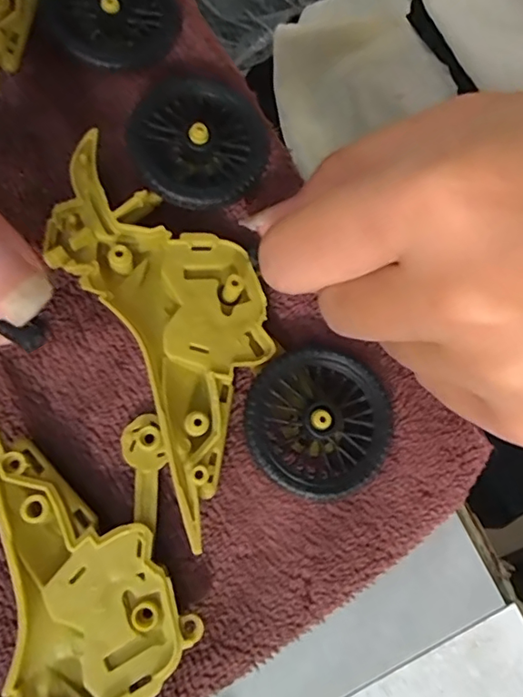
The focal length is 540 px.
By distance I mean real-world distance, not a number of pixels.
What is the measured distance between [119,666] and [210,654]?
0.071 ft

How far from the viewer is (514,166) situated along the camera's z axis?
3.68 inches

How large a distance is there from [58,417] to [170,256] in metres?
0.053

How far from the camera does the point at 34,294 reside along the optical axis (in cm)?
10.7

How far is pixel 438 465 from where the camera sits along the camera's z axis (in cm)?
14.2

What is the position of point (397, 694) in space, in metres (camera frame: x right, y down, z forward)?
(0.034, 0.088, 0.136)

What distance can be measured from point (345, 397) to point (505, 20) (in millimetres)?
176

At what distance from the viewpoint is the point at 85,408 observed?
144 millimetres

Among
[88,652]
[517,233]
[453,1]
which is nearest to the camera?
[517,233]

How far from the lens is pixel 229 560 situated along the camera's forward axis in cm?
13.8

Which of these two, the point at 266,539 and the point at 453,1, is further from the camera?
the point at 453,1

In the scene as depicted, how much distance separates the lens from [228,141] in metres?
0.153

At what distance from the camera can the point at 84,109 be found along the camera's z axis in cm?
16.2

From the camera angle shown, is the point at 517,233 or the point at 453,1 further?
the point at 453,1

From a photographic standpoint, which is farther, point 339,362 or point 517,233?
point 339,362

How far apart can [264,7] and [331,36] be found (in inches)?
26.19

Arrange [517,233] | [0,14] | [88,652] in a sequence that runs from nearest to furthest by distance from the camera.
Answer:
[517,233] < [88,652] < [0,14]

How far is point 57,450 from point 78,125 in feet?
0.315

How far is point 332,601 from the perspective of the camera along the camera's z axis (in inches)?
5.30

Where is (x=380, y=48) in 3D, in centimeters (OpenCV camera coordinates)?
(6.2, -15.7, 28.1)

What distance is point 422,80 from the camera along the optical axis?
26.7 centimetres

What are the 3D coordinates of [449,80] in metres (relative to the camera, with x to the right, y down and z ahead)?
(0.091, -0.130, 0.260)

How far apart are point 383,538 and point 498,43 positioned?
19.3 cm
